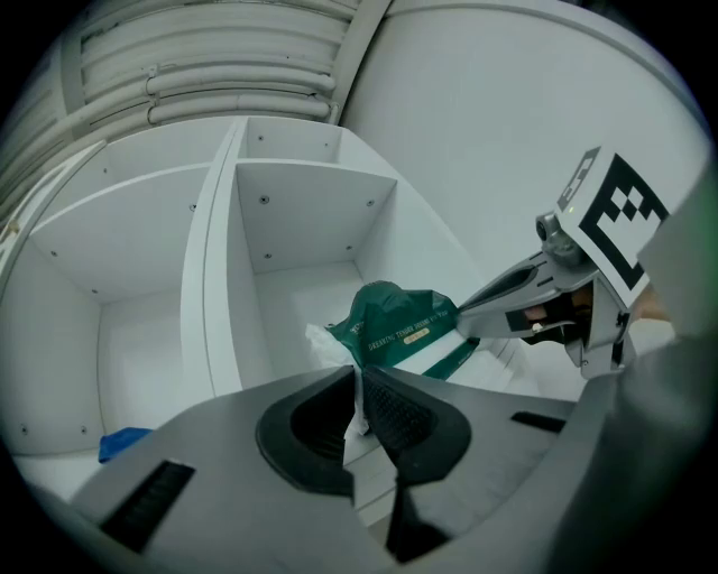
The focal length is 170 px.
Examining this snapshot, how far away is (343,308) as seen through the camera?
0.379 metres

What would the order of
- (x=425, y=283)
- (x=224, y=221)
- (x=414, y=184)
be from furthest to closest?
1. (x=414, y=184)
2. (x=425, y=283)
3. (x=224, y=221)

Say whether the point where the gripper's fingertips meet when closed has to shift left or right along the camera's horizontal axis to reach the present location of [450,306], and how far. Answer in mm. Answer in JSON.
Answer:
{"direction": "right", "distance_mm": 87}

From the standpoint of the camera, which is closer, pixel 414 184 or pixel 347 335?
pixel 347 335

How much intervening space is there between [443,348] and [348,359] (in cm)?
9.2

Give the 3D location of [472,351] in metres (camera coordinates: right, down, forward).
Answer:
(0.115, 0.068, 0.146)

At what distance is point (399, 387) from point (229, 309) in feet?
0.338

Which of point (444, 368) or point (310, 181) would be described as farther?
point (310, 181)

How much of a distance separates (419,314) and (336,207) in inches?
8.91

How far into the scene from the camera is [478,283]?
0.657 ft

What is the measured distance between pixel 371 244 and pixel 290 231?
0.589 ft

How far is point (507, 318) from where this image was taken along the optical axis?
0.343 ft

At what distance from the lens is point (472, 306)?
149 mm

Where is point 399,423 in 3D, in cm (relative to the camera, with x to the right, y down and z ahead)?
(2.1, 7.3, 7.3)

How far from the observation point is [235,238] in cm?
13.9

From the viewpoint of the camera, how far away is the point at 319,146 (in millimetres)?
402

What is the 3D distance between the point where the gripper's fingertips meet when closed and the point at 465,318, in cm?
10.5

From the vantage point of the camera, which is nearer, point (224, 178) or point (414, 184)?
point (224, 178)

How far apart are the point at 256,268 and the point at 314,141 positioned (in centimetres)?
38.5

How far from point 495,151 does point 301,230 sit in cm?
57.6

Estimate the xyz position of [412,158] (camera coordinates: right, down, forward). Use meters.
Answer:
(0.218, -0.518, 0.585)

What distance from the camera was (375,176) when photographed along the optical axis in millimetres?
251

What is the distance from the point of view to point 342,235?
0.352 meters

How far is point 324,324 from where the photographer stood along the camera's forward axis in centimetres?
34.5

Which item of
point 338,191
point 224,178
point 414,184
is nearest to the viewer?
point 224,178

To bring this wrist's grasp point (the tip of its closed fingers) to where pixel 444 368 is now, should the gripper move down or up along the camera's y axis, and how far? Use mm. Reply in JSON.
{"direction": "down", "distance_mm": 22}

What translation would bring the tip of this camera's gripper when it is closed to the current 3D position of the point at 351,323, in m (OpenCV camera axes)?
(-0.014, -0.022, 0.024)
